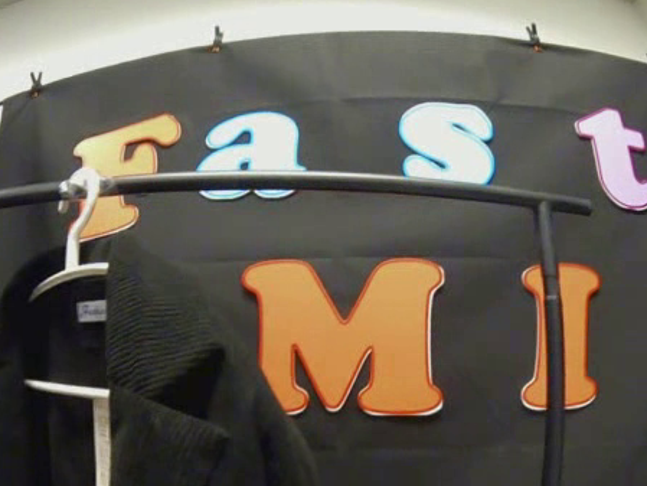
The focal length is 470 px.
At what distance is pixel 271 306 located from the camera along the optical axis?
2.980 ft

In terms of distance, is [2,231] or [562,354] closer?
[562,354]

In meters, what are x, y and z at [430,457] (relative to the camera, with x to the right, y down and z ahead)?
(0.216, 0.464, 0.788)

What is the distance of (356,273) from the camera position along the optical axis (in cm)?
92.3

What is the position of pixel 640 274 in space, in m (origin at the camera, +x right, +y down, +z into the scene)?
(0.717, 0.031, 0.870)

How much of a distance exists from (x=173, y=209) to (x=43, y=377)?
708mm

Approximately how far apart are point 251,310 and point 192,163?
1.453 feet

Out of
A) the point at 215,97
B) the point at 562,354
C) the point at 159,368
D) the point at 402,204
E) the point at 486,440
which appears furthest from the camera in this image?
the point at 215,97

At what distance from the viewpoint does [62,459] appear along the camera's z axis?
328 mm

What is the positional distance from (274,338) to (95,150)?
2.478ft

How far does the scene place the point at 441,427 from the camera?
80.6 cm

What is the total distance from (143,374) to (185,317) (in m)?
0.04

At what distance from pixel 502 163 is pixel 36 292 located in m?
0.94

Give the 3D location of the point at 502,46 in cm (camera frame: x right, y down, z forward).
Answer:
(48.0, -64.8, 110.8)

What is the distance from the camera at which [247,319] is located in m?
0.91

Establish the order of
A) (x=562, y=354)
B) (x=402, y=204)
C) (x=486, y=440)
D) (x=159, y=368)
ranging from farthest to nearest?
(x=402, y=204) > (x=486, y=440) > (x=562, y=354) > (x=159, y=368)

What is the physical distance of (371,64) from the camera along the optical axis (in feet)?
3.67

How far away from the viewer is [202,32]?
1223 millimetres

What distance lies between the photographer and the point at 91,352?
340mm

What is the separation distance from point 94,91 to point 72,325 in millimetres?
1136

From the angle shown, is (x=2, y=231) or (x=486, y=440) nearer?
(x=486, y=440)

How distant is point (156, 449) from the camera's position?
185 millimetres
